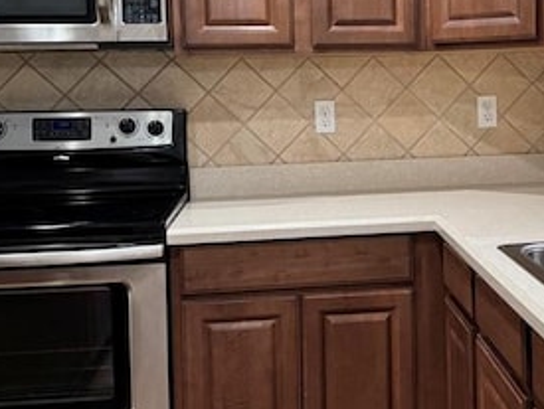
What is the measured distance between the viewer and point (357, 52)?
2.70 metres

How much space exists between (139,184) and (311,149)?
0.57m

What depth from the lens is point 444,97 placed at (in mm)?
2972

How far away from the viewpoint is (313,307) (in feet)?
8.03

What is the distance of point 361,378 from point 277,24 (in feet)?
3.51

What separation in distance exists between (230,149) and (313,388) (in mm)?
895

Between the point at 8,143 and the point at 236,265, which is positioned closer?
the point at 236,265

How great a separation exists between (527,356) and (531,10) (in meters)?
1.19

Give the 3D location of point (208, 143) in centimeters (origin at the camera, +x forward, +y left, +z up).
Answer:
(299, 21, 21)

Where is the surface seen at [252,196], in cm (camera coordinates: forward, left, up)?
(299, 6, 3)

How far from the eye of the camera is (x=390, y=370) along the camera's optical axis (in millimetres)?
2481

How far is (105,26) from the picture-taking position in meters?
2.52

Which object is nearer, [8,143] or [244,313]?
[244,313]

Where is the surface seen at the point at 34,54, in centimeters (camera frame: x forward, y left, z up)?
(294, 75, 49)

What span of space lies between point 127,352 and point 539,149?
5.02ft

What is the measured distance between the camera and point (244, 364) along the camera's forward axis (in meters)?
2.48

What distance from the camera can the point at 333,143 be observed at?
299 centimetres

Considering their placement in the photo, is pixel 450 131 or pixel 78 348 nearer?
pixel 78 348

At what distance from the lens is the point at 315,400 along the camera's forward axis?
2494 millimetres

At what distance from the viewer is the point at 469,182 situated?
2991 mm

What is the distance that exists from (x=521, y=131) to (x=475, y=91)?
0.21 metres
